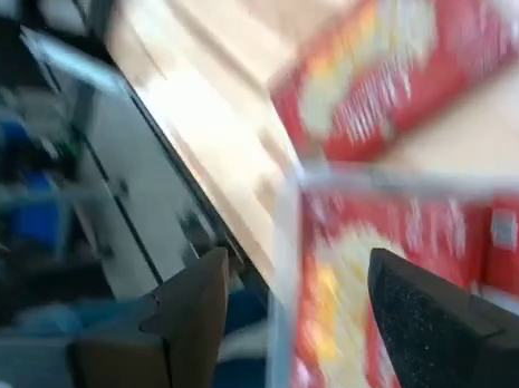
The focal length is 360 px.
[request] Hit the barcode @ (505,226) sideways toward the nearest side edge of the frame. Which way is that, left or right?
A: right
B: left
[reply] A
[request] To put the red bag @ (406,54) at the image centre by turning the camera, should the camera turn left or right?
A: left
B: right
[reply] B
